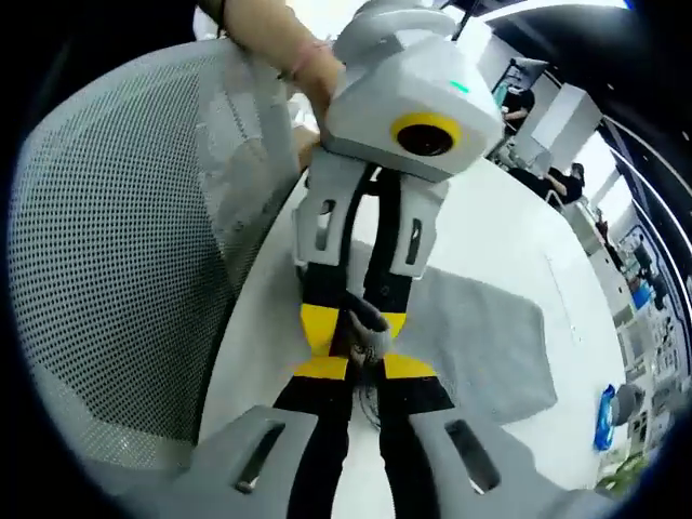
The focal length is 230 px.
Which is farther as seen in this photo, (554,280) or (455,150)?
(554,280)

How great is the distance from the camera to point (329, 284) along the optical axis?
0.399 feet

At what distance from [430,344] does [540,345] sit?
0.713ft

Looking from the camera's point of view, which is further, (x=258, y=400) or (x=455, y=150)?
(x=258, y=400)

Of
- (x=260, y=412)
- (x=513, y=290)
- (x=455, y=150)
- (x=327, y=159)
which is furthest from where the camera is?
(x=513, y=290)

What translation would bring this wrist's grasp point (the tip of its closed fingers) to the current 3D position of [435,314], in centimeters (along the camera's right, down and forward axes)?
(6.9, 1.1, 9.9)

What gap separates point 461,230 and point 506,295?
0.419ft

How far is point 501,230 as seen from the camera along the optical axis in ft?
1.321

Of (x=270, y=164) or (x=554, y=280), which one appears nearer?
(x=270, y=164)

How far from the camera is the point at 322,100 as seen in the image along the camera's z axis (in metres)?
0.141

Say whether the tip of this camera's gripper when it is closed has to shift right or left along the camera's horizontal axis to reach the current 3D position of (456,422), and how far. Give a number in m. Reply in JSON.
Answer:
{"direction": "right", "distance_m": 0.017}

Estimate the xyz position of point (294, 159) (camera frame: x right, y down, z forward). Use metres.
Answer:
(-0.089, -0.127, 0.290)

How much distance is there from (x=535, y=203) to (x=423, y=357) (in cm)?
84.8

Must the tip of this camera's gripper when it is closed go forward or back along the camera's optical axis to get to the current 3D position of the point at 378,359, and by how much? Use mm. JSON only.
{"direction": "back", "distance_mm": 21}

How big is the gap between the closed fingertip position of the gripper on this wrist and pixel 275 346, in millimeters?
88

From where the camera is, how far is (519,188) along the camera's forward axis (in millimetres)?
704

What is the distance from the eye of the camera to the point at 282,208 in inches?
10.01

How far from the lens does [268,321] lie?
0.173 metres

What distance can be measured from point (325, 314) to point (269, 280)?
0.321ft

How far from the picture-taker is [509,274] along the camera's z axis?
1.058 feet

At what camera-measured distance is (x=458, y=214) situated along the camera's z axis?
0.374 meters

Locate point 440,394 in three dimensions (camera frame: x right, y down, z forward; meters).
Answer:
(0.029, 0.051, 0.066)

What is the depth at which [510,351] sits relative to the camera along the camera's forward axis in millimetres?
223

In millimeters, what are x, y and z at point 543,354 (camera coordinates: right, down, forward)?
(280, 157, 236)

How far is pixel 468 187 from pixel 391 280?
446 mm

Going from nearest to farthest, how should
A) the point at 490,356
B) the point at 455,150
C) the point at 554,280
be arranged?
the point at 455,150, the point at 490,356, the point at 554,280

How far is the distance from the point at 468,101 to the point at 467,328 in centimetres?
23.3
